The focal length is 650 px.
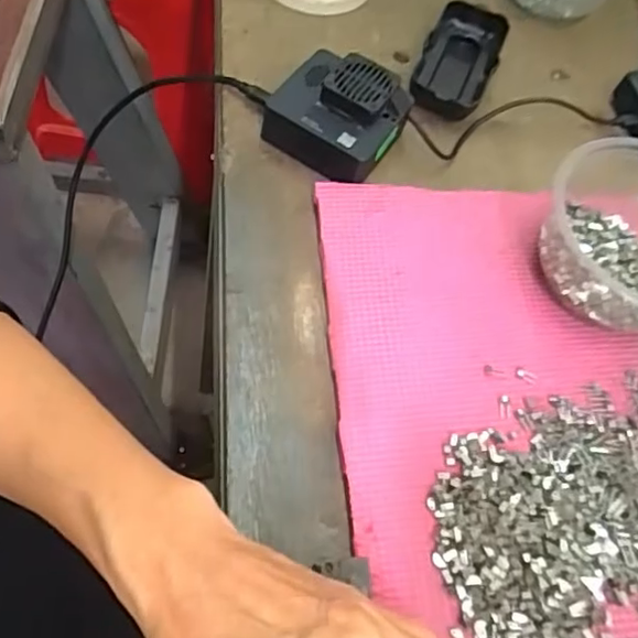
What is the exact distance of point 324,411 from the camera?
1.181 ft

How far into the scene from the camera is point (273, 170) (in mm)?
426

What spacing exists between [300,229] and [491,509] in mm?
189

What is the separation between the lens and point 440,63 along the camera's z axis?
497 millimetres

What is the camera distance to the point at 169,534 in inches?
10.09

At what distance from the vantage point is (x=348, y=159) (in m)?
0.406

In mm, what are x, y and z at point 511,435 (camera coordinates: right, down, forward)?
(101, 60, 360)

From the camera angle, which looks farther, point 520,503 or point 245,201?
point 245,201

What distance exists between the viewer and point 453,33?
1.652 ft

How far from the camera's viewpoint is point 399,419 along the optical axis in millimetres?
355

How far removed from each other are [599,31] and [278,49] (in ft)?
0.897

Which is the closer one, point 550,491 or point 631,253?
point 550,491

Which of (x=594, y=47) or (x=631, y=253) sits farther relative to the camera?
(x=594, y=47)

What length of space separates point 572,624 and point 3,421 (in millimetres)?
270

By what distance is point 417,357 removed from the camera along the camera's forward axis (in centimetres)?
37.4

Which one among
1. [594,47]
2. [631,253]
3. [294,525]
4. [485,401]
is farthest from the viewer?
[594,47]

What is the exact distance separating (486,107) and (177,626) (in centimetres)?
39.1

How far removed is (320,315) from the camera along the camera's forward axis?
0.385 metres

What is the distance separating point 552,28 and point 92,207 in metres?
0.889

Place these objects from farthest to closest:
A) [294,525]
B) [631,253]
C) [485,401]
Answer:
[631,253] → [485,401] → [294,525]

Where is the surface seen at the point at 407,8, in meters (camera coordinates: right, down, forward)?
(0.071, -0.250, 0.512)

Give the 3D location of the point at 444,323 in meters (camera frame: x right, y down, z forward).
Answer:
(0.072, 0.002, 0.388)

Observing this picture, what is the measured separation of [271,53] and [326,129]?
0.097 meters
